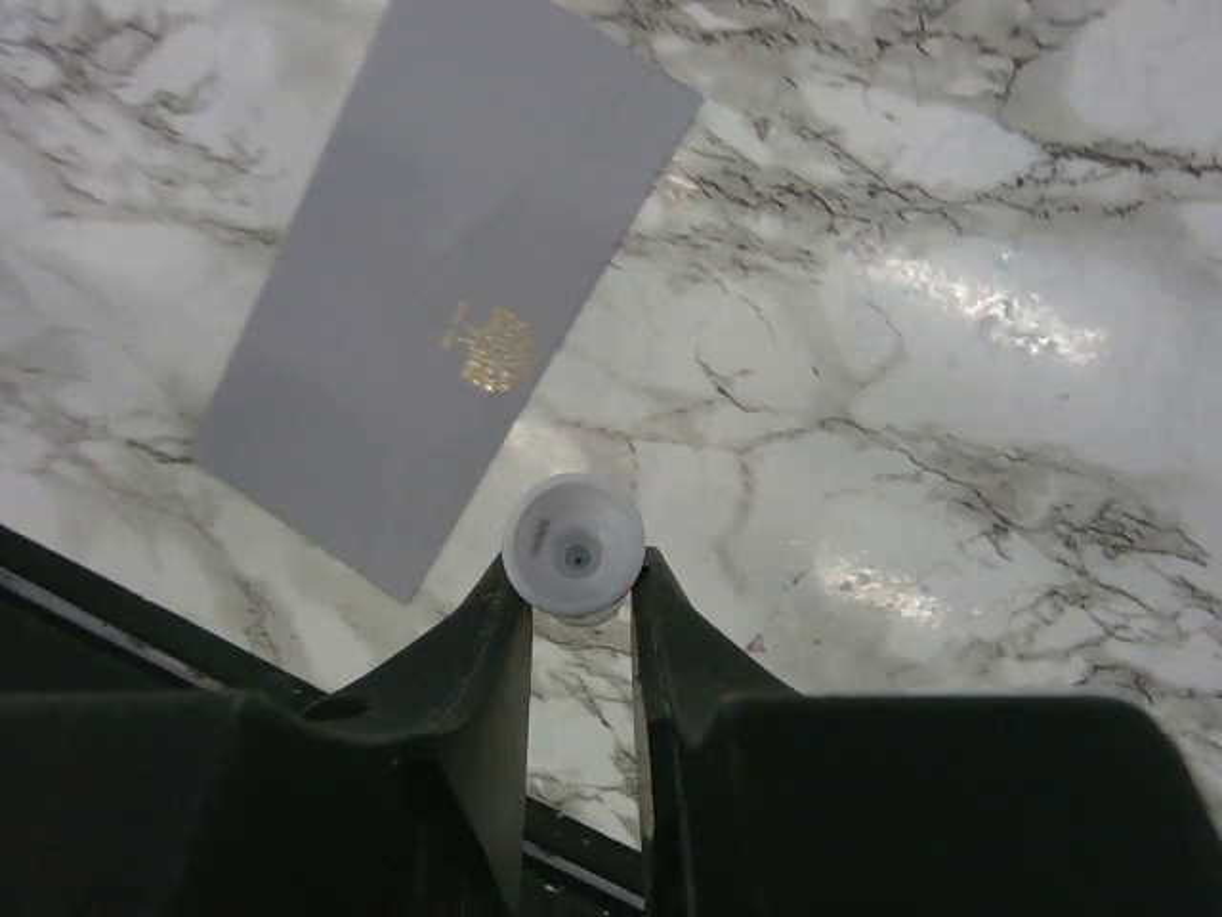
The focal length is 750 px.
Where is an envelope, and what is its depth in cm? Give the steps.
Position in the image: (499, 148)
Endpoints: (304, 201), (556, 348)
Span in the image = √((556 − 304)² + (348 − 201)²) = 292 px
Real span ≈ 10.9 cm
Depth = focal length × real span ÷ span in the image = 750 × 10.9 ÷ 292 = 28.0 cm
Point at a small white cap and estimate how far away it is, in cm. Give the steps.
Position in the image: (575, 530)
Endpoints: (551, 613), (597, 475)
Span in the image = √((597 − 551)² + (613 − 475)²) = 145 px
Real span ≈ 2.0 cm
Depth = focal length × real span ÷ span in the image = 750 × 2.0 ÷ 145 = 10.3 cm
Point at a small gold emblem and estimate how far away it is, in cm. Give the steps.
Position in the image: (499, 363)
Endpoints: (448, 328), (533, 367)
Span in the image = √((533 − 448)² + (367 − 328)²) = 94 px
Real span ≈ 3.5 cm
Depth = focal length × real span ÷ span in the image = 750 × 3.5 ÷ 94 = 27.9 cm
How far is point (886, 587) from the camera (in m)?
0.27
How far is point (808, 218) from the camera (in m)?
0.25
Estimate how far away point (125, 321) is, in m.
0.30
